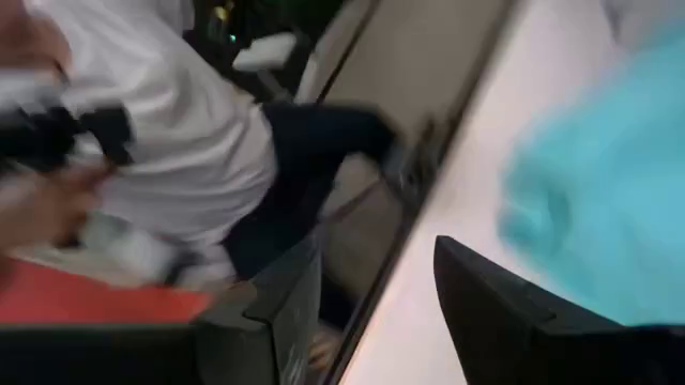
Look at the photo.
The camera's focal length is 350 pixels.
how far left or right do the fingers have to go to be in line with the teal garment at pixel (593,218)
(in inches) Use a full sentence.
Measured sideways from the fingers, the position of the teal garment is 7.1 inches right.

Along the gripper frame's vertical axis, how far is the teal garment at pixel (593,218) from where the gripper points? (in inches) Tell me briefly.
Move 2.2 inches down.

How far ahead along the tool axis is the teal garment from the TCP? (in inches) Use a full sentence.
Along the gripper's pointing direction, the teal garment lies ahead of the fingertips by 5.8 inches.

